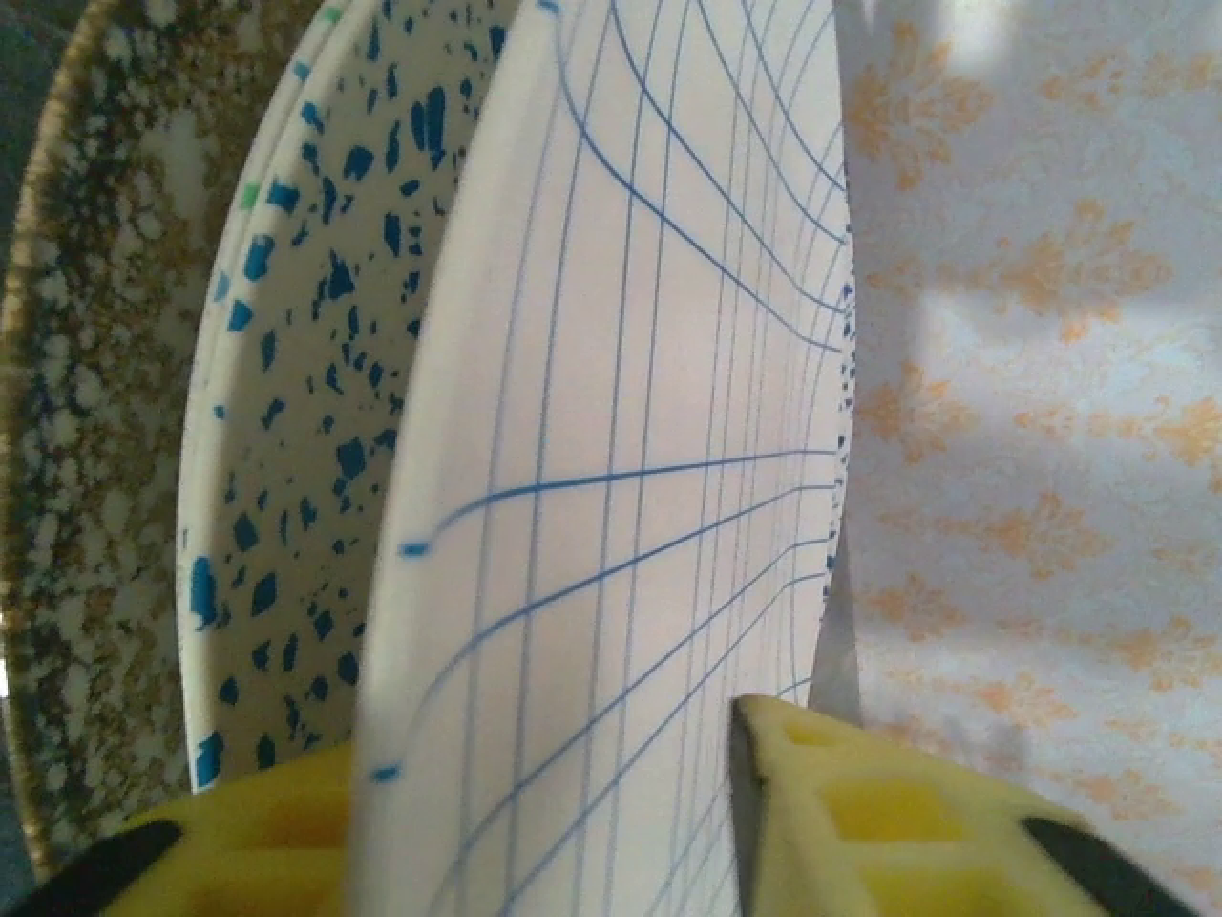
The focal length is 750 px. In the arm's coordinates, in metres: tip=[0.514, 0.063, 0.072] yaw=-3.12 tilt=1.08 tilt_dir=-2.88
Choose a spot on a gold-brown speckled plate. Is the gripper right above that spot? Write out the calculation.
Gold-brown speckled plate: at (163, 85)
Spot straight below the gripper: (458, 689)
Error right in the image: about -0.022 m
Error up in the image: about 0.076 m
Image right, in the arm's axes = (cos(yaw), sin(yaw)) = (cos(-3.12), sin(-3.12)) = (-1.000, -0.022)
Image up, in the arm's axes = (-sin(yaw), cos(yaw)) = (0.022, -1.000)
Move = error right * image right + error up * image up = -0.022 * (-1.000, -0.022) + 0.076 * (0.022, -1.000) = (0.024, -0.076) m
Target = tip + move = (0.514, 0.063) + (0.024, -0.076) = (0.538, -0.013) m
Distance to move = sqrt(0.024^2 + (-0.076)^2) = 0.080 m
Lined up (within 0.02 m)? 0.080 >= 0.02, so no
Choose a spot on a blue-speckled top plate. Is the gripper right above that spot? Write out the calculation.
Blue-speckled top plate: at (294, 415)
Spot straight below the gripper: (458, 689)
Error right in the image: about -0.022 m
Error up in the image: about 0.042 m
Image right, in the arm's axes = (cos(yaw), sin(yaw)) = (cos(-3.12), sin(-3.12)) = (-1.000, -0.022)
Image up, in the arm's axes = (-sin(yaw), cos(yaw)) = (0.022, -1.000)
Move = error right * image right + error up * image up = -0.022 * (-1.000, -0.022) + 0.042 * (0.022, -1.000) = (0.023, -0.042) m
Target = tip + move = (0.514, 0.063) + (0.023, -0.042) = (0.537, 0.021) m
Distance to move = sqrt(0.023^2 + (-0.042)^2) = 0.048 m
Lined up (within 0.02 m)? 0.048 >= 0.02, so no
